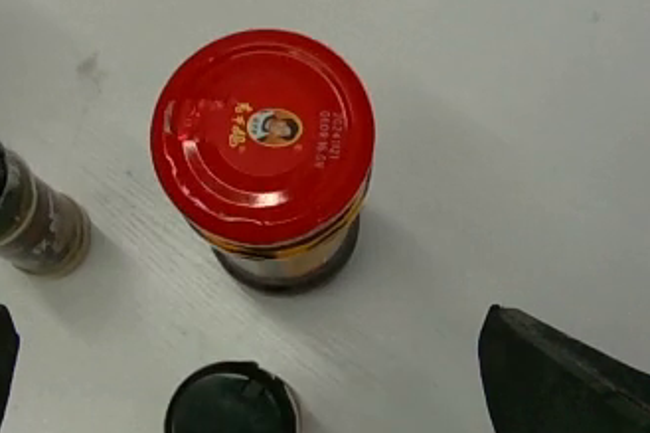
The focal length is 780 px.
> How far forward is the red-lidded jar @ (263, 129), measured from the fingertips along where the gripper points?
Around 8.3 cm.
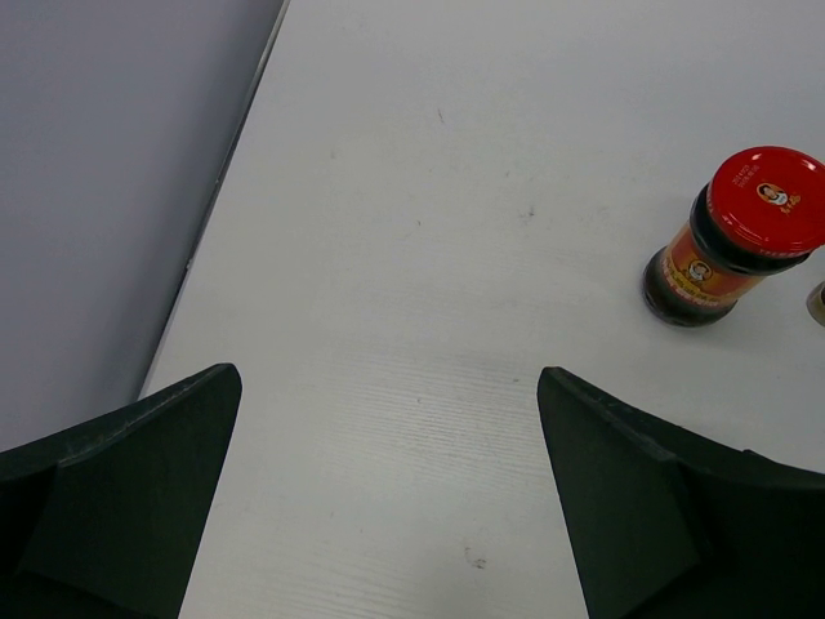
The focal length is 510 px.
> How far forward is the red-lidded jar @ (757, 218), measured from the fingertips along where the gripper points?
Around 12.4 cm.
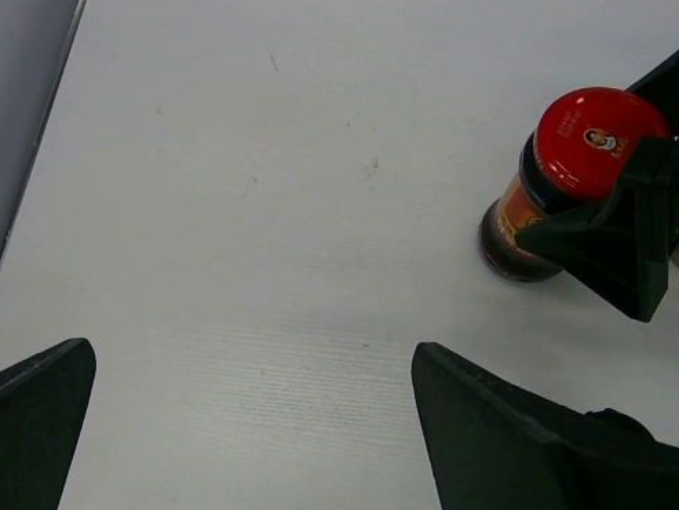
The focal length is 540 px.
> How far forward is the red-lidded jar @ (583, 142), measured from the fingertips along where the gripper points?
Around 14.5 cm.
